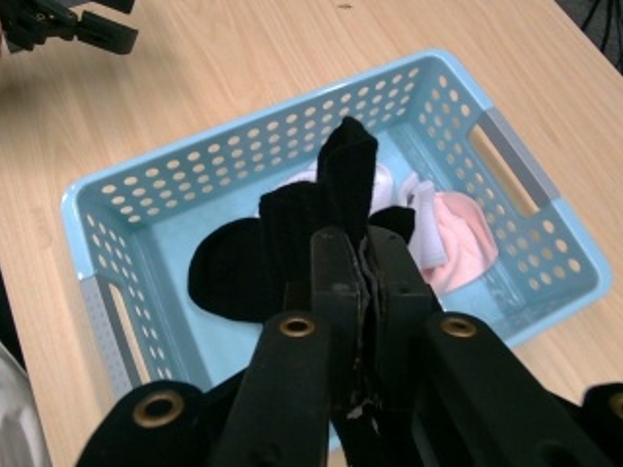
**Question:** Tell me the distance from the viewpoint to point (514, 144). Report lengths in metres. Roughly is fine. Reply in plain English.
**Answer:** Looking through the camera, point (514, 144) is about 0.29 metres away.

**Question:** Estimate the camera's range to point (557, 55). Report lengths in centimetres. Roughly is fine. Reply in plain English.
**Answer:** Along the camera's viewing axis, point (557, 55) is 43 centimetres out.

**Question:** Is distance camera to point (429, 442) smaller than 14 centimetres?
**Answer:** yes

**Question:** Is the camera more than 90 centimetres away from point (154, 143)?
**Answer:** no

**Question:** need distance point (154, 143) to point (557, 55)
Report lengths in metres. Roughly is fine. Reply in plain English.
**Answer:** Point (154, 143) and point (557, 55) are 0.41 metres apart.

